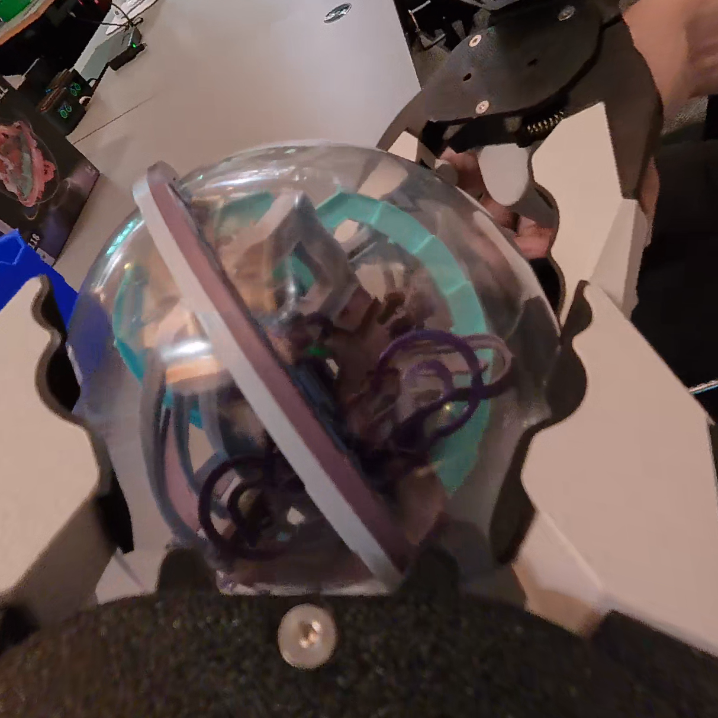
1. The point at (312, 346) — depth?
around 103 mm
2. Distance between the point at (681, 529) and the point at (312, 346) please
around 67 mm
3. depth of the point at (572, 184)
around 160 mm
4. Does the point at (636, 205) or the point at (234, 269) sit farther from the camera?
the point at (636, 205)
